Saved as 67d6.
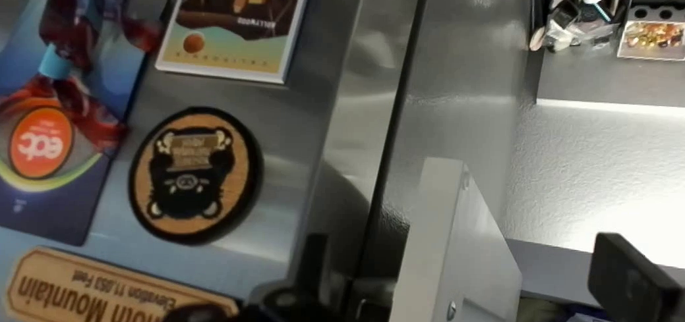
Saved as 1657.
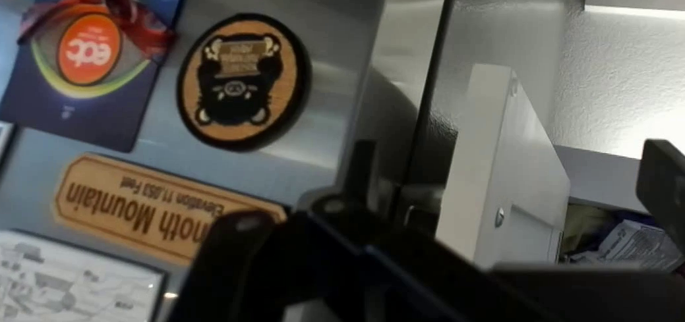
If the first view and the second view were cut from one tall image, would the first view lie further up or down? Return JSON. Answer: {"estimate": "up"}
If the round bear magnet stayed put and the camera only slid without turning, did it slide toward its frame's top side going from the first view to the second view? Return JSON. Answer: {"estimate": "no"}
